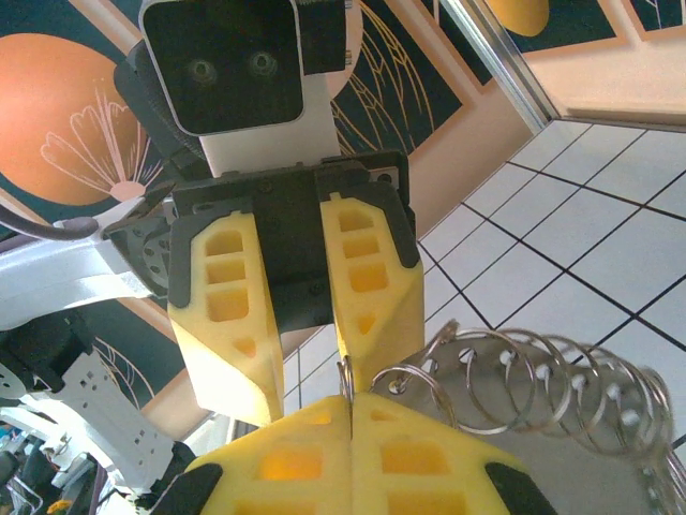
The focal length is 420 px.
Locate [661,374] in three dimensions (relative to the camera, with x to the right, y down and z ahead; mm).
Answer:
(240, 85, 315)

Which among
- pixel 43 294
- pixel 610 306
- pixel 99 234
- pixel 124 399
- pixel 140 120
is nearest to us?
pixel 140 120

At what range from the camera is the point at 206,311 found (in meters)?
0.11

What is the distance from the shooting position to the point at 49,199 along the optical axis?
0.71 metres

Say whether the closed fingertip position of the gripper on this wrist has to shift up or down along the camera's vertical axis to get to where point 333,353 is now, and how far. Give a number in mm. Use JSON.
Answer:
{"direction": "down", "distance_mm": 116}

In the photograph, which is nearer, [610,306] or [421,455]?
[421,455]

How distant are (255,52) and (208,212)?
0.172 feet

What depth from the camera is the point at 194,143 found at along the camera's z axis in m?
0.22

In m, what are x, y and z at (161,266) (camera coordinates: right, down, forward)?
(-0.112, 0.003, 0.260)

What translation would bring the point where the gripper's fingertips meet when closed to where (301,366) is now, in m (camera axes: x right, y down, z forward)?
(-0.074, 0.150, 0.656)

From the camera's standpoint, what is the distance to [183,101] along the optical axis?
5.27 inches

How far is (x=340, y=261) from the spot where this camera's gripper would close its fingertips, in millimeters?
44

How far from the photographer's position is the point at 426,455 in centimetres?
7.1

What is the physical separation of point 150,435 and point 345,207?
20.13 inches

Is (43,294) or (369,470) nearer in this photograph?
(369,470)

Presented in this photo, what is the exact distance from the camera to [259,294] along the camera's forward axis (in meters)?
0.12

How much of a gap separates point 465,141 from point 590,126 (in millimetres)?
206

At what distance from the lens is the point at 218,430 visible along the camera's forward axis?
0.82 m

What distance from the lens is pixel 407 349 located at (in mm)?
115

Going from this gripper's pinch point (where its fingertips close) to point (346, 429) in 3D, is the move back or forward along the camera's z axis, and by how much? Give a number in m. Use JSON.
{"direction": "back", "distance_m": 0.019}

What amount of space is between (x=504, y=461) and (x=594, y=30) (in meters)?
0.60

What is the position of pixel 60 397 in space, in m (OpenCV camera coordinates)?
(-0.275, 0.132, 0.409)

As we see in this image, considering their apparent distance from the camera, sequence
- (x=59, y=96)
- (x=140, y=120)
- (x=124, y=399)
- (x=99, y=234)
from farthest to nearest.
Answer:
1. (x=59, y=96)
2. (x=124, y=399)
3. (x=99, y=234)
4. (x=140, y=120)

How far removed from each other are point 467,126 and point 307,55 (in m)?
0.68

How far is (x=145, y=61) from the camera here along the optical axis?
0.20m

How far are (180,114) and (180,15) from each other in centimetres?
3.0

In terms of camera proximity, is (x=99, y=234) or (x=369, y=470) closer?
(x=369, y=470)
